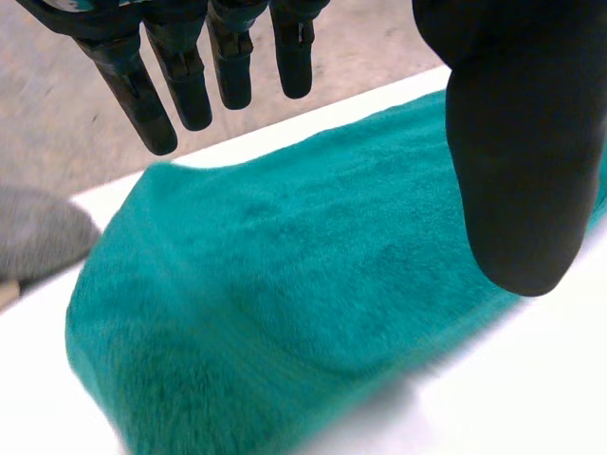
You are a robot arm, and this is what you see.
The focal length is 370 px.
Query: Farther one, pixel (58, 215) or pixel (64, 411)?
Result: Pixel (58, 215)
Query: Which has the larger depth value, pixel (325, 17) or pixel (16, 190)?
Result: Pixel (325, 17)
Query: Verify: pixel (146, 154) has smaller depth from the camera than pixel (30, 287). Yes or no?
Result: No
Query: Roughly how far is pixel (146, 154) from pixel (30, 287) in the actual scene, in inches?
Result: 14.5 inches
Query: Need depth of pixel (261, 39) from the camera. In inches, please.
Result: 26.4 inches
Query: need distance pixel (261, 39) to pixel (58, 215)
In inches, please.
Result: 19.8 inches
